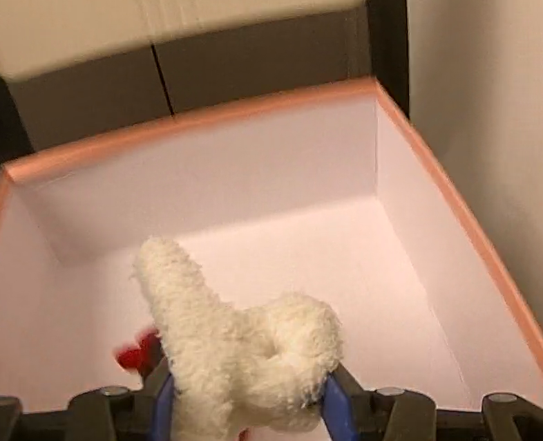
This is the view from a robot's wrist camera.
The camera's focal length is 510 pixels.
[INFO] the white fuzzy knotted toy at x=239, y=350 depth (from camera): 5.1 in.
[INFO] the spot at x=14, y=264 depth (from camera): 13.5 in.
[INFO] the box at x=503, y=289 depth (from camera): 9.8 in.
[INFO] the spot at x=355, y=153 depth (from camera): 16.7 in.
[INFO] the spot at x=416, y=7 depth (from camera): 24.7 in.
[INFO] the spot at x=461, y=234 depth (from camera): 11.5 in.
